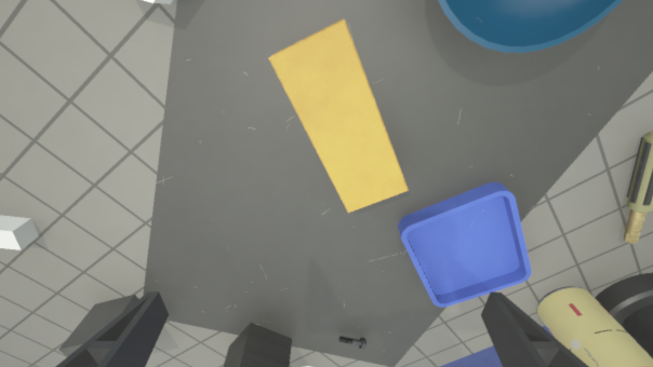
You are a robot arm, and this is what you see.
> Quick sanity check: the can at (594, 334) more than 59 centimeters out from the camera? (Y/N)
N.
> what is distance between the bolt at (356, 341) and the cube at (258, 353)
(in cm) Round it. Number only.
11
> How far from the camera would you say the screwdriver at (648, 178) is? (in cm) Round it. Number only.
22
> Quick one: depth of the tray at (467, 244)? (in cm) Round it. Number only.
26
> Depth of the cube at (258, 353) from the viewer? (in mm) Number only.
300
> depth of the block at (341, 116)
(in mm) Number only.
180
